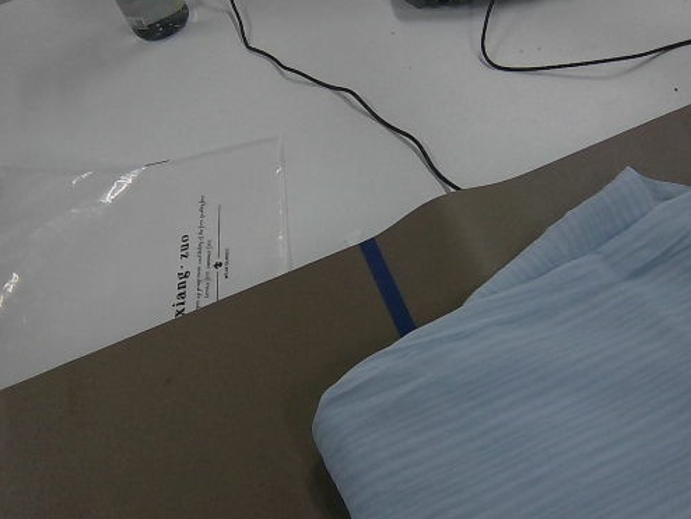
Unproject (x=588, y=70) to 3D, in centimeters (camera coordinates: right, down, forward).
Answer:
(21.8, -17.0, 57.3)

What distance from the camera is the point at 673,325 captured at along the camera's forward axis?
1.024 ft

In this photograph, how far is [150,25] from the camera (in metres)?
0.733

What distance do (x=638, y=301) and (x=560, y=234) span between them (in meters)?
0.052

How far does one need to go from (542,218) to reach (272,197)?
266 millimetres

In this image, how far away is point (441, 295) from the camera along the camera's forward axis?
360 millimetres

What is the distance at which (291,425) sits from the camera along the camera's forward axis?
13.35 inches

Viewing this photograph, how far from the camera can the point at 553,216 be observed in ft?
1.225

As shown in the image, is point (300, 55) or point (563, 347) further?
point (300, 55)

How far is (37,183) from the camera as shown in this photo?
613 mm

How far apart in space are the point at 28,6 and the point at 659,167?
827 mm

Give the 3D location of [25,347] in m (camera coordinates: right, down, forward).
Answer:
(-0.249, 0.068, 0.517)

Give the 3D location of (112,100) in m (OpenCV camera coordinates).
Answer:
(-0.250, -0.172, 0.704)

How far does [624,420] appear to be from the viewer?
0.291 m

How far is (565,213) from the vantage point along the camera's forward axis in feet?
1.223

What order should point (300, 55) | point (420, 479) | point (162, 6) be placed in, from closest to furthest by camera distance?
point (420, 479)
point (300, 55)
point (162, 6)

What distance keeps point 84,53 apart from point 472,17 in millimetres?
451

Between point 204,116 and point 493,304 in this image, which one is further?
point 204,116

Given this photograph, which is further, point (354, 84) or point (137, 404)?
point (354, 84)

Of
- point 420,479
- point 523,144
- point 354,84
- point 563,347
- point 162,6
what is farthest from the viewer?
point 162,6

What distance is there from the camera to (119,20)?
794 mm

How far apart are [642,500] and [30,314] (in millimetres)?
465

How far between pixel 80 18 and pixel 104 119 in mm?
216
